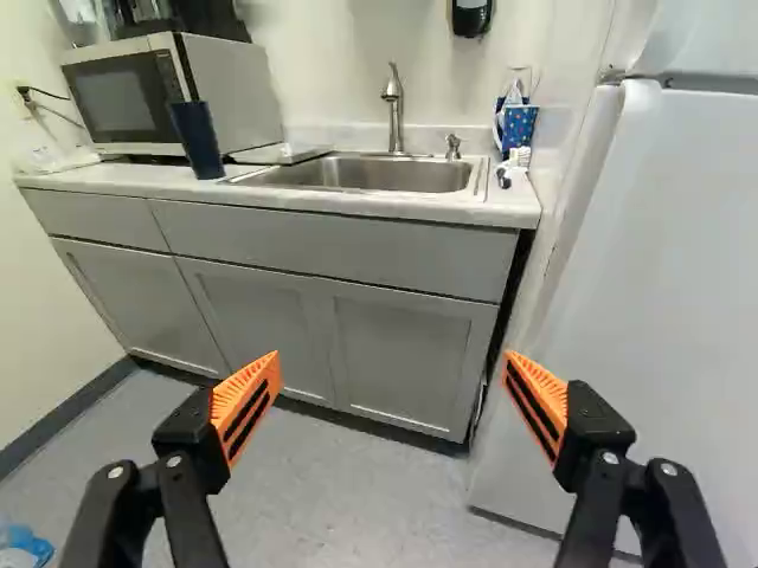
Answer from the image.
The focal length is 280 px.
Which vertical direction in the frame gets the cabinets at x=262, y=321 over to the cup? up
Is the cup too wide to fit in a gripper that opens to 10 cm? no
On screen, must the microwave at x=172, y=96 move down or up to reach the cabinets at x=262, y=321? down
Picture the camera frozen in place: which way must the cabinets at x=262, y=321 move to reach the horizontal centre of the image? right
